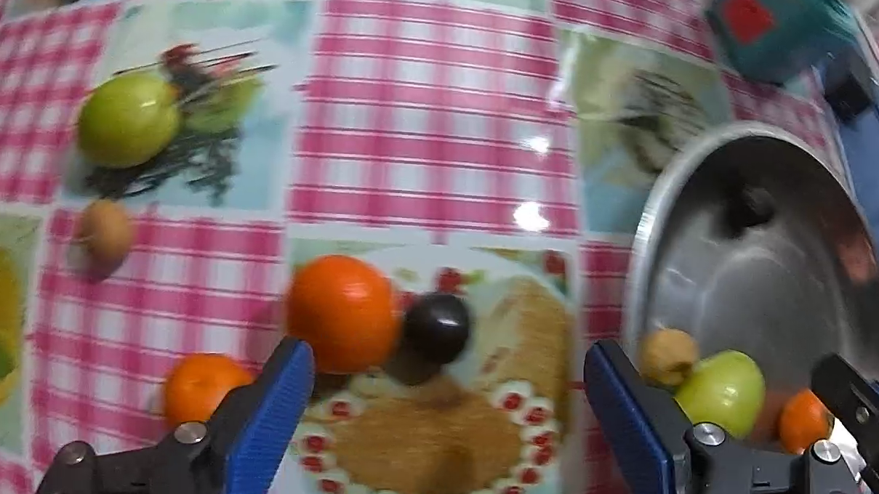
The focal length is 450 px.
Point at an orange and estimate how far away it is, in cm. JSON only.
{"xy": [342, 309], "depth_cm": 12.9}
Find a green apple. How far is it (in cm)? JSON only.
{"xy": [128, 118], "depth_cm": 13.7}
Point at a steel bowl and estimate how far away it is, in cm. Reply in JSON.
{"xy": [754, 256], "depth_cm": 20.4}
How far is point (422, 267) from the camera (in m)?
0.172
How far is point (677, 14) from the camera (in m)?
0.248
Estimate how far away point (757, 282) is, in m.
0.200
